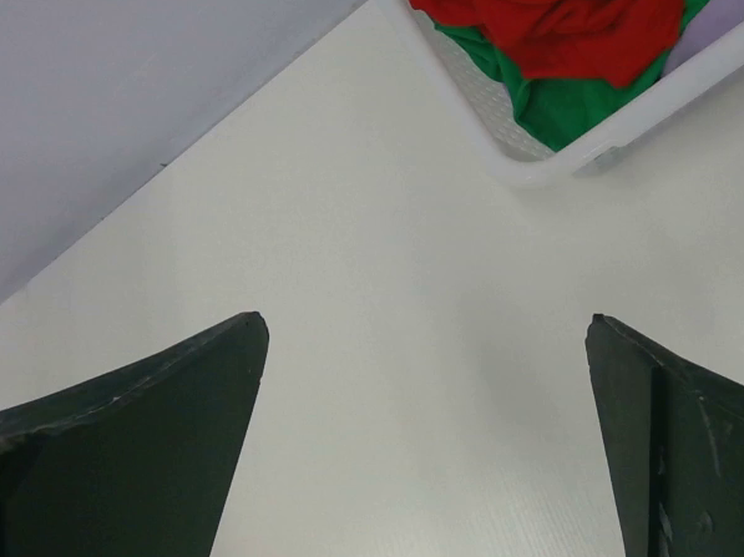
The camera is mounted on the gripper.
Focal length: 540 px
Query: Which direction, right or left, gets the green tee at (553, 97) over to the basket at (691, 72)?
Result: right
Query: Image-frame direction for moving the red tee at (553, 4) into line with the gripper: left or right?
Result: left
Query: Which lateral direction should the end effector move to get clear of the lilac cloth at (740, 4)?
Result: left
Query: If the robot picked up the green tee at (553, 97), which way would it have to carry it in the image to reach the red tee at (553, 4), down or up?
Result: up
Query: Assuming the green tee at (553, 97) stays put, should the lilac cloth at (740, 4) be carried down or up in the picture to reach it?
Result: down
